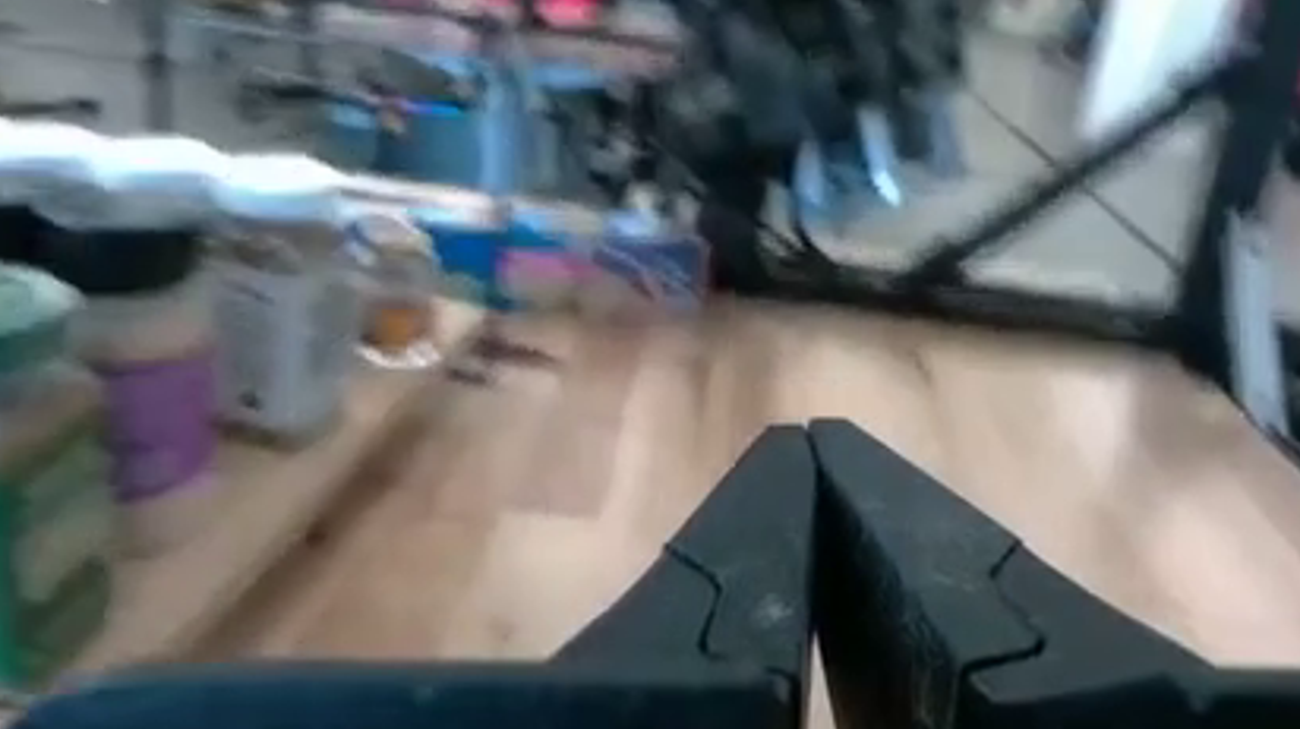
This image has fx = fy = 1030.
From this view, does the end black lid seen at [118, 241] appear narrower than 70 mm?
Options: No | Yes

Yes

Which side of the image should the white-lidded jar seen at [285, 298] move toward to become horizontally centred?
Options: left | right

right

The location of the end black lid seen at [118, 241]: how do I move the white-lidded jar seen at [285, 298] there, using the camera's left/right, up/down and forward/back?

left 17 mm, up 18 mm, back 79 mm

